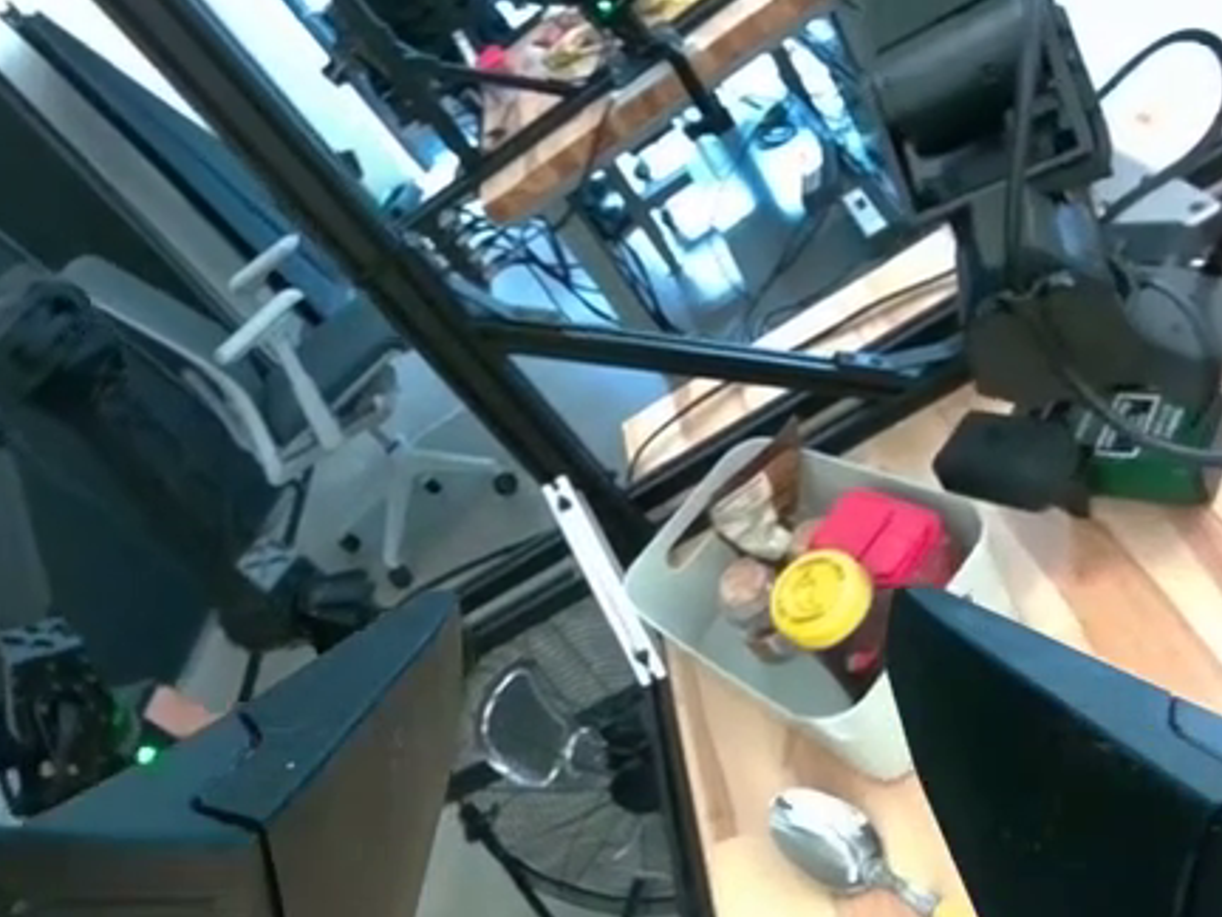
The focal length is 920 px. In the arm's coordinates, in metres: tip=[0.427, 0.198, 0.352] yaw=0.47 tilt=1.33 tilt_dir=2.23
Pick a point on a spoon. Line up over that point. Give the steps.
Spoon: pixel (827, 839)
Going straight down, the gripper lands: below the image
Offset right in the image: about -0.125 m
Offset up in the image: about 0.169 m
Image right, in the arm's axes = (cos(yaw), sin(yaw)) = (cos(0.47), sin(0.47)) = (0.892, 0.453)
Image up, in the arm's axes = (-sin(yaw), cos(yaw)) = (-0.453, 0.892)
Move = offset right * image right + offset up * image up = -0.125 * (0.892, 0.453) + 0.169 * (-0.453, 0.892) = (-0.188, 0.094) m
Goal = tip + move = (0.427, 0.198) + (-0.188, 0.094) = (0.239, 0.292) m
Length of the move = sqrt((-0.188)^2 + 0.094^2) = 0.210 m
Lined up before the move (within 0.02 m)? 0.210 >= 0.02, so no
